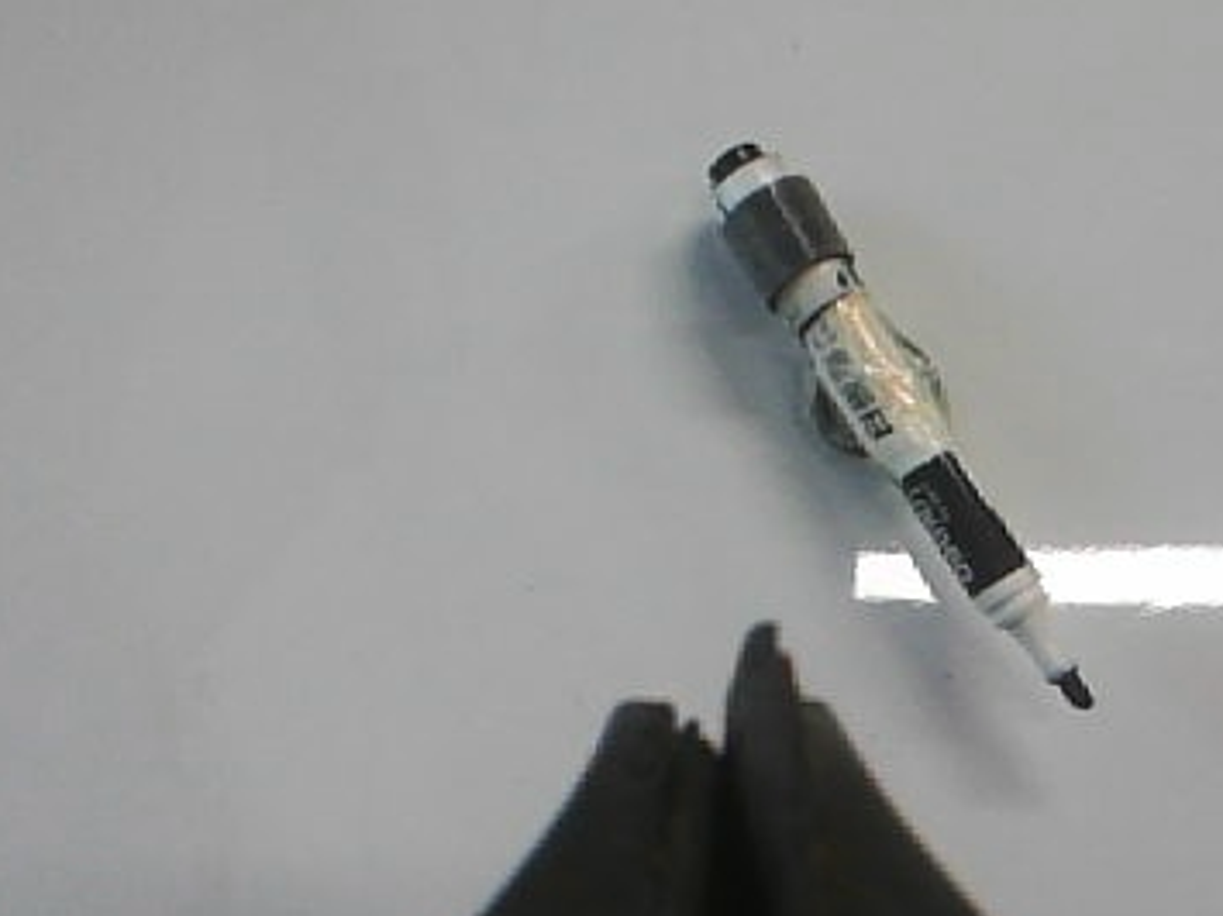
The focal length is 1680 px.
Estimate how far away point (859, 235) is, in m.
0.377
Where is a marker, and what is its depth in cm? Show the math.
Pixel: (776, 222)
Edges: (731, 153), (1083, 708)
Apparent span = √((1083 - 731)² + (708 - 153)²) = 657 px
Actual span ≈ 13.6 cm
Distance from the camera = focal length × actual span / apparent span = 1680 × 13.6 / 657 = 34.8 cm
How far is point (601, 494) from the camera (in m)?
0.369
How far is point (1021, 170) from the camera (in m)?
0.379
